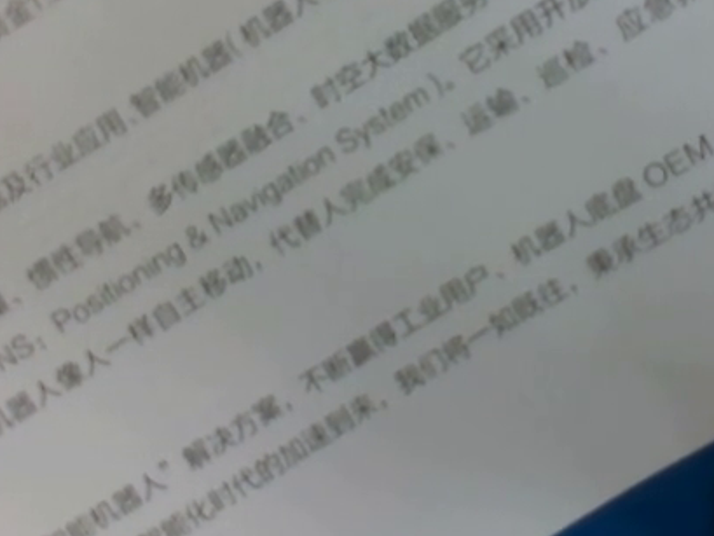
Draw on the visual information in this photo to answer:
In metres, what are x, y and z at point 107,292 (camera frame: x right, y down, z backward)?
(-0.026, 0.003, -0.113)

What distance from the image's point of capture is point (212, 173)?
0.362ft

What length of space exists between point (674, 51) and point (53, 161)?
65 millimetres

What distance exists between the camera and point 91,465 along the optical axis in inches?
4.52

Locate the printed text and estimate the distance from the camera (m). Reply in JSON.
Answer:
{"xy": [362, 152], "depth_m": 0.109}

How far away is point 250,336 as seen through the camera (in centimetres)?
11.2

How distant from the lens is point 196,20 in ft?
0.358

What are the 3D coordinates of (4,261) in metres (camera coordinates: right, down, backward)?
(-0.037, -0.001, -0.113)

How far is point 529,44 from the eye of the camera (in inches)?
4.20

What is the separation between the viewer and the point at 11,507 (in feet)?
0.381

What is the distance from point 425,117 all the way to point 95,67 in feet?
0.114

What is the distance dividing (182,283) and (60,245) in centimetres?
1.4

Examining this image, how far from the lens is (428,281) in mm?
110

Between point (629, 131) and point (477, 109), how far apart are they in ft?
0.051

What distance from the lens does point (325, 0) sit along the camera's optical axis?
4.24 inches
